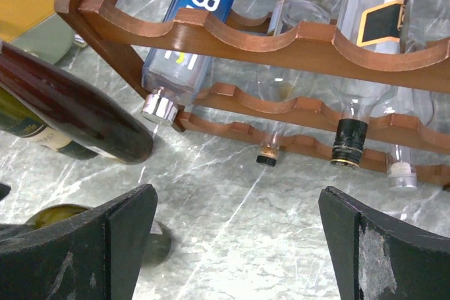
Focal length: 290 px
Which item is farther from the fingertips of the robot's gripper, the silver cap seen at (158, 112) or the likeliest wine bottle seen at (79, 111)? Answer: the likeliest wine bottle
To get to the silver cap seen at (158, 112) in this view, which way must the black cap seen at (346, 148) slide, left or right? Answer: left
